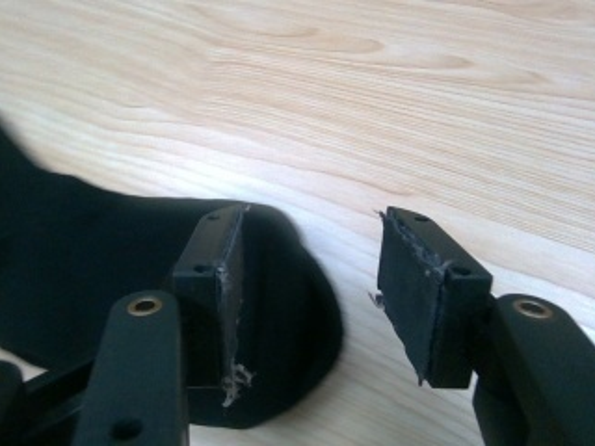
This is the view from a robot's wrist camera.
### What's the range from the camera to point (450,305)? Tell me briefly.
Looking through the camera, point (450,305) is about 75mm away.

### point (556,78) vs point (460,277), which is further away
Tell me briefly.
Looking at point (556,78) and point (460,277), the one further back is point (556,78).

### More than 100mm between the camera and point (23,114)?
yes

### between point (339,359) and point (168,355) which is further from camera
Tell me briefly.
Comparing point (168,355) and point (339,359), the more distant object is point (339,359).

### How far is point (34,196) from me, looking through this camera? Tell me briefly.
The distance from the camera to point (34,196) is 198mm.

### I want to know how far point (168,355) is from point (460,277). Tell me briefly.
A straight line from point (168,355) to point (460,277) would be 51mm long.

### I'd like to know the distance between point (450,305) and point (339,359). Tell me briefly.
The Euclidean distance from point (450,305) to point (339,359) measures 85mm.

